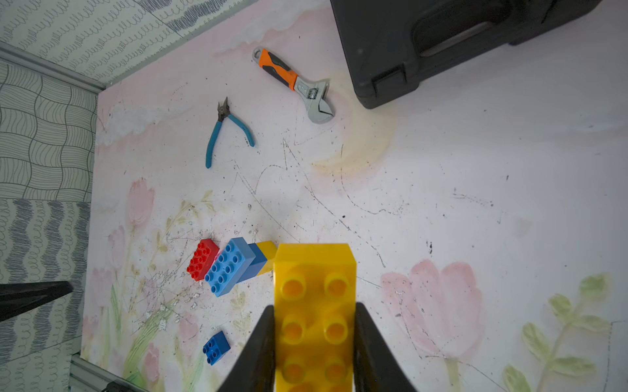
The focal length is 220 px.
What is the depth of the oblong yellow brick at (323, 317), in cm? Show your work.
Actual span: about 3.1 cm
Edge pixels: (274, 317), (354, 317)
Span in pixels = 354 - 274 = 80 px
Depth = focal length * actual span / span in pixels = 220 * 3.1 / 80 = 8.5 cm
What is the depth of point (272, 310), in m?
0.087
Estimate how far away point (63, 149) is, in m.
0.614
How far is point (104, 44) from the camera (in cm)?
54.3
